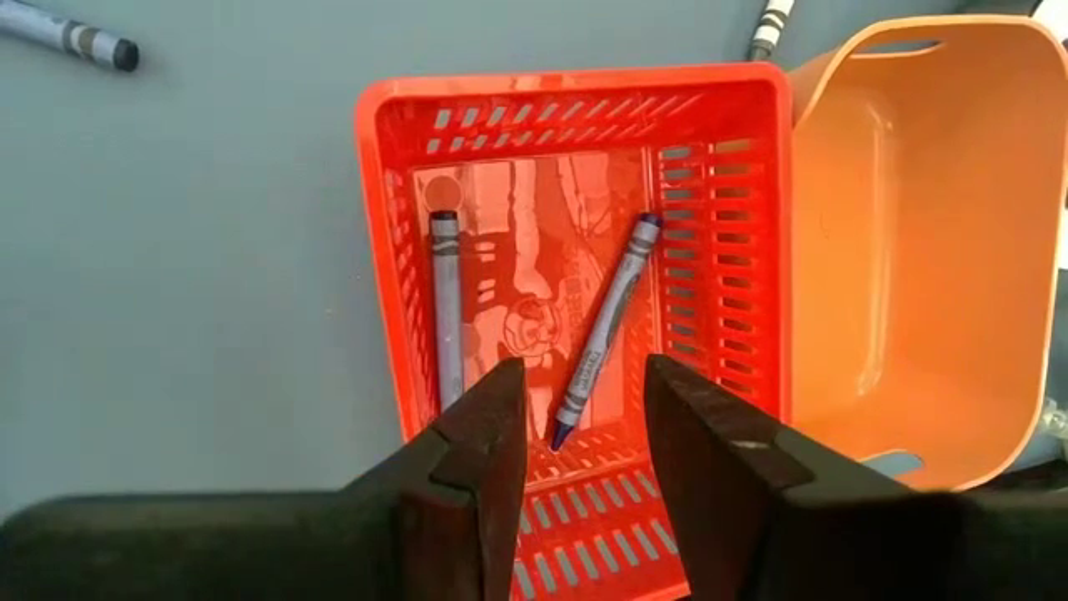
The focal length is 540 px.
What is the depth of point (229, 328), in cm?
16.8
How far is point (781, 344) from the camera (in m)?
0.160
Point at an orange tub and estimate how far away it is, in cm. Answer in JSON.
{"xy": [928, 122], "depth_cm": 20.9}
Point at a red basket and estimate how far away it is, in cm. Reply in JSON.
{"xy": [554, 152], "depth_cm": 18.5}
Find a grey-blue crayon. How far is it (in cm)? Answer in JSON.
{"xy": [646, 227], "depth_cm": 19.2}
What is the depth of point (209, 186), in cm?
16.0
